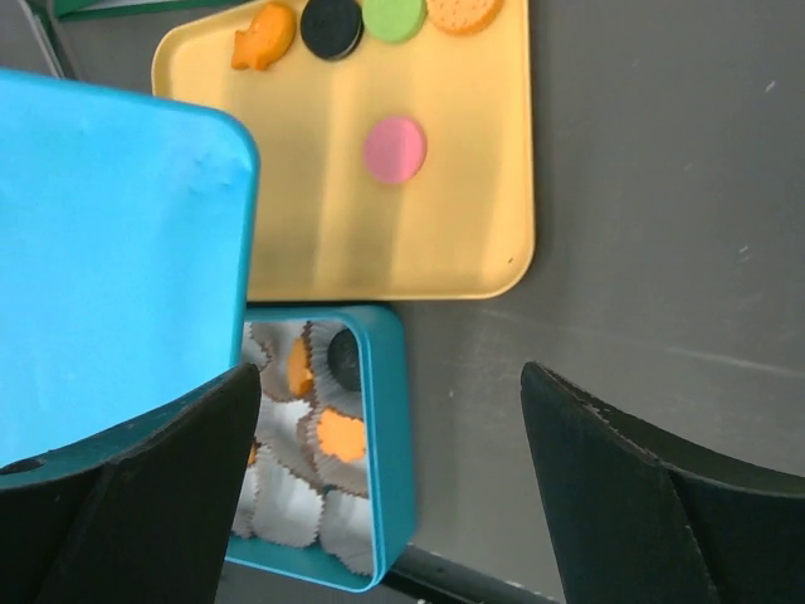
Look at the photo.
**Please identify whether the lid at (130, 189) or the orange cookie at (457, 19) is closer to the gripper's fingertips.**
The lid

**Of the pink cookie at (395, 147) and the green cookie at (390, 19), which would the gripper's fingertips have to travel farther to reach?**
The green cookie

**If the lid at (130, 189) marks the destination, how far should the black cookie at (331, 25) travel left/right, up/down and forward/back as the camera sees it? I need it in metres.**
0.072 m left, then 0.141 m down, then 0.119 m back

